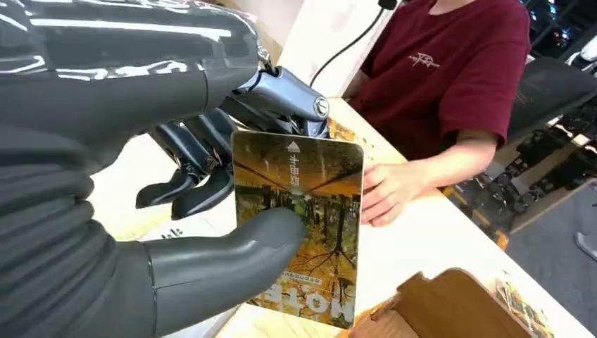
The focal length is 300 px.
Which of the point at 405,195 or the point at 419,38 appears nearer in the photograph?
the point at 405,195

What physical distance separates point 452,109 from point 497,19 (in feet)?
0.596

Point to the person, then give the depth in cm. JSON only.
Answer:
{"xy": [450, 78], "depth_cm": 58.2}

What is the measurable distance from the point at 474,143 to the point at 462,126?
0.034 metres

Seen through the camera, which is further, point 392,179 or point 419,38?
point 419,38

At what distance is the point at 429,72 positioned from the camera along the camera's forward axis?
609 mm

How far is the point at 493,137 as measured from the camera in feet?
1.670

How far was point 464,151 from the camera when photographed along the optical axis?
49.1cm

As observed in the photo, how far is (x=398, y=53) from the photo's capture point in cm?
64.8

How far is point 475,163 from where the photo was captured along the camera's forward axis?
489 millimetres

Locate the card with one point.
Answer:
[325, 236]

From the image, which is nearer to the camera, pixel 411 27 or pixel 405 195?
pixel 405 195

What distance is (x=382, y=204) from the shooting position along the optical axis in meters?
0.382

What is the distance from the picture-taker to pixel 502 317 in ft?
0.552

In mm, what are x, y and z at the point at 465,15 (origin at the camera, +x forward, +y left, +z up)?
(568, -308, 295)

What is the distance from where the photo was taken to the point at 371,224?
0.385 m

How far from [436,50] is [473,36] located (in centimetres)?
6.7

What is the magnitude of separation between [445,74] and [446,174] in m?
0.235

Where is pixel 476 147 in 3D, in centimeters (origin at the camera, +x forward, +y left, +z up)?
(49.9, -28.7, 3.8)
